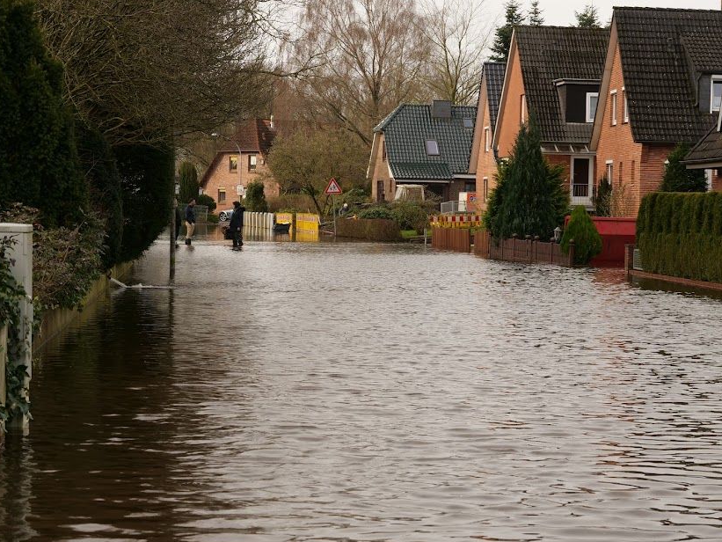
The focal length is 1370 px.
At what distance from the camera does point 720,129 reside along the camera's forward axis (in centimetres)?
4196

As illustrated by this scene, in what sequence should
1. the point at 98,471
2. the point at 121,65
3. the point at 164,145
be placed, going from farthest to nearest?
the point at 164,145 → the point at 121,65 → the point at 98,471

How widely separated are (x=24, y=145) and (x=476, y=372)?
6.50 m

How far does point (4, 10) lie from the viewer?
16311 mm

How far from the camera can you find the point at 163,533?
6.81 metres

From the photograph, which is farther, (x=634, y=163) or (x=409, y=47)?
(x=409, y=47)

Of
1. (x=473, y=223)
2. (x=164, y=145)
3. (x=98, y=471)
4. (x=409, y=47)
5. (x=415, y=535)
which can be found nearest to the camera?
(x=415, y=535)

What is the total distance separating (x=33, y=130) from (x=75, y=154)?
0.64 meters

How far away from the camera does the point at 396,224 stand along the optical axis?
65956 millimetres

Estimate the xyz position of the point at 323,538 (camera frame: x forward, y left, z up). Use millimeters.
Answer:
(6689, 185, -1313)

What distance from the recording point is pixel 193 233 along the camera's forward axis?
73.0m

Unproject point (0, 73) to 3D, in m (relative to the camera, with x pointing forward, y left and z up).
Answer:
(16.32, 4.30, 2.35)

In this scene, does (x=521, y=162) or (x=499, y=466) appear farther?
(x=521, y=162)

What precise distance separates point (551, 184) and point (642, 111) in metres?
6.65

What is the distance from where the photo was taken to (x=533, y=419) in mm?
10669

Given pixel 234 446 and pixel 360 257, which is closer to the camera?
pixel 234 446

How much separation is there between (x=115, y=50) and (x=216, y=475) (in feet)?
41.1

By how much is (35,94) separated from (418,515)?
10695 millimetres

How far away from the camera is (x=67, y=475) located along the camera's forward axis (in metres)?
8.26

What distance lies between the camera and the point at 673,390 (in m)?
12.5

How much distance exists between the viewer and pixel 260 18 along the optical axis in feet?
74.4

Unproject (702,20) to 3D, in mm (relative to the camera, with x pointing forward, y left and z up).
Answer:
(55257, -13782, 10105)

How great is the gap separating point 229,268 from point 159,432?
86.5ft
